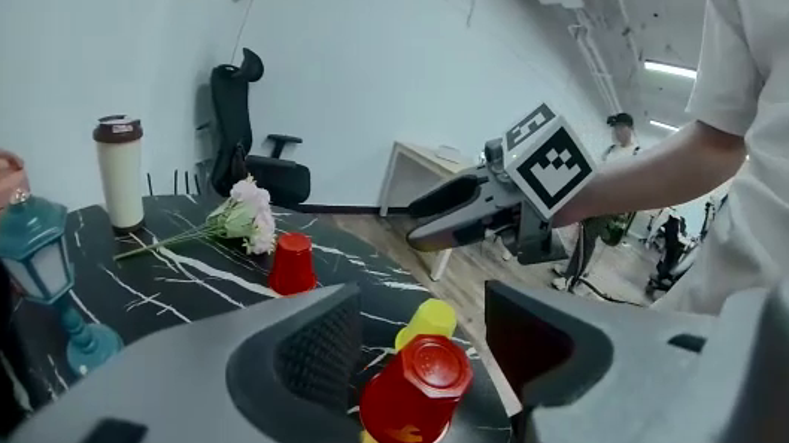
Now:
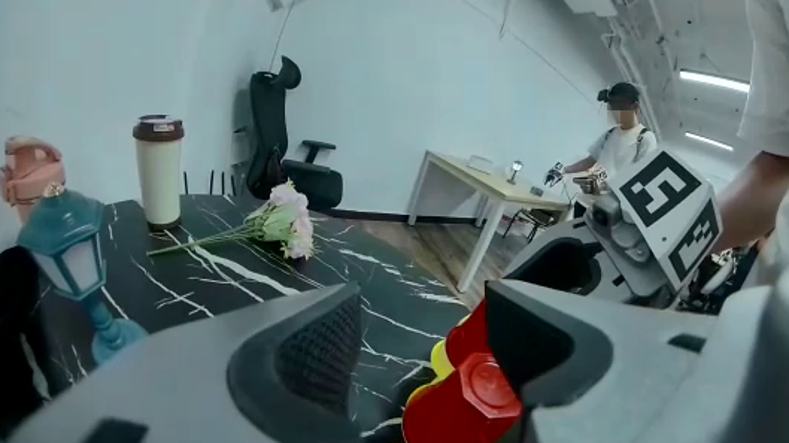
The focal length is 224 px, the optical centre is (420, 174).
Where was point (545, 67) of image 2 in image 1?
[512, 58]
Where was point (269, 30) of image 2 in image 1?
[230, 22]
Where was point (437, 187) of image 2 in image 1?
[407, 178]
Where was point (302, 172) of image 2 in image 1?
[267, 167]
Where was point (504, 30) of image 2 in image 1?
[472, 21]
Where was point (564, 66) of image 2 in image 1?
[531, 56]
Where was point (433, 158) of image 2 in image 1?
[402, 149]
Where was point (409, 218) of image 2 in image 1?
[380, 210]
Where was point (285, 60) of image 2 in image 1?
[247, 52]
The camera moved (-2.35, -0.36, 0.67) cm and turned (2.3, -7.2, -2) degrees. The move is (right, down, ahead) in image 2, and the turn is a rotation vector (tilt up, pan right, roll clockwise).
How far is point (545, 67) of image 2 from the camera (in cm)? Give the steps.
Match in image 1: (512, 58)
Lens distortion: too large to triangulate
Depth ≈ 230.3 cm
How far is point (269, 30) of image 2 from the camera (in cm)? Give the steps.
Match in image 1: (230, 22)
Lens distortion: too large to triangulate
Depth ≈ 109.0 cm
